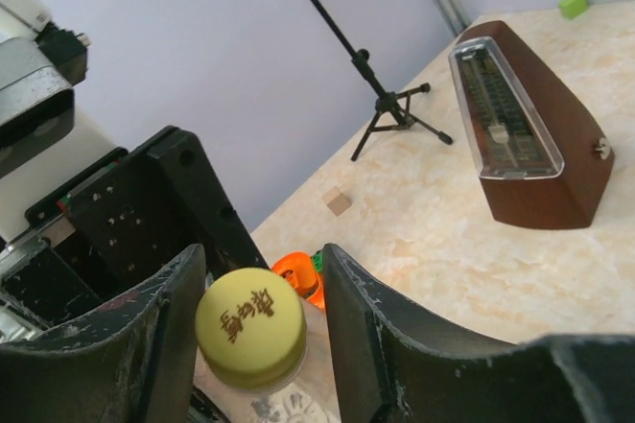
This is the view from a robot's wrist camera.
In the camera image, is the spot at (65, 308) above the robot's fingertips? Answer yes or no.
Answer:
no
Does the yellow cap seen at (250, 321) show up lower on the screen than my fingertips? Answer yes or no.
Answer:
yes
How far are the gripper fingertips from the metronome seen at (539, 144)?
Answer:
0.324 meters
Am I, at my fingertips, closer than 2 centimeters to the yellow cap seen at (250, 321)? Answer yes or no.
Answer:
no
